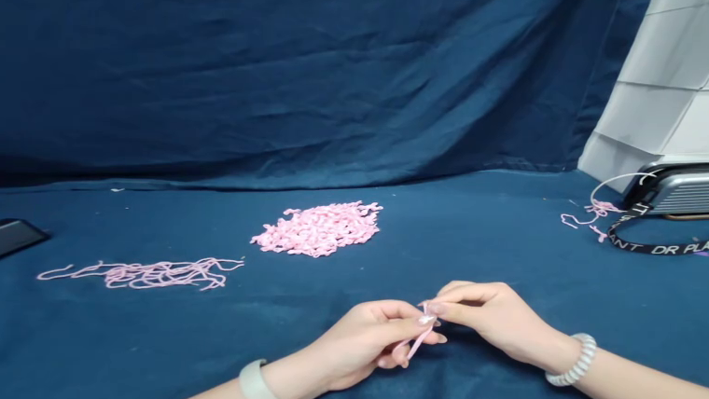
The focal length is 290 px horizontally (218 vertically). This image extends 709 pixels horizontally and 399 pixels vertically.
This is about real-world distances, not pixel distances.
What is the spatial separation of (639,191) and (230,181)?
823 mm

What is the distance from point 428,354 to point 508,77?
24.38 inches

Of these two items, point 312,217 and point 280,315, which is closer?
point 280,315

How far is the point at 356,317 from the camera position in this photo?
10.13 inches

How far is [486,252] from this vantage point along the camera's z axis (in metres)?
0.41

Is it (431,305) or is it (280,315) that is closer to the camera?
(431,305)

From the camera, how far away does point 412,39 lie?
1.792ft

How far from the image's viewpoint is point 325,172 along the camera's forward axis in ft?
2.31

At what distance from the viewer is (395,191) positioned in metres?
0.66

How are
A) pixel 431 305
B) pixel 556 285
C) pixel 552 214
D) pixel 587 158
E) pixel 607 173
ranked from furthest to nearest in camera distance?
pixel 587 158 > pixel 607 173 > pixel 552 214 > pixel 556 285 > pixel 431 305

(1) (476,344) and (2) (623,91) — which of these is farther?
(2) (623,91)

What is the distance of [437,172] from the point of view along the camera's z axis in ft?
2.21

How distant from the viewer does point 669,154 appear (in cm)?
41.7

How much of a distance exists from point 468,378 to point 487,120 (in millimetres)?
611

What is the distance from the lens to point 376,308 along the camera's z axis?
261mm

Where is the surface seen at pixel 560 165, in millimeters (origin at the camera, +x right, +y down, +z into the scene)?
(498, -114, 649)

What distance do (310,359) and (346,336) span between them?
0.03 meters

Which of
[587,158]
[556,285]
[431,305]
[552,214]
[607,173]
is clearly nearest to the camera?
[431,305]

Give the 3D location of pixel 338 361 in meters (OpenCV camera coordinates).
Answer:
(-0.013, 0.163, 0.212)

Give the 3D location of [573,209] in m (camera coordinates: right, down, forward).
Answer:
(0.413, 0.021, 0.490)

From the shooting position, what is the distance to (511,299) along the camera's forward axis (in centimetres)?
22.8

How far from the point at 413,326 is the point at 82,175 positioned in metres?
0.96

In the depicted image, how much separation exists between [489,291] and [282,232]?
36.5 cm
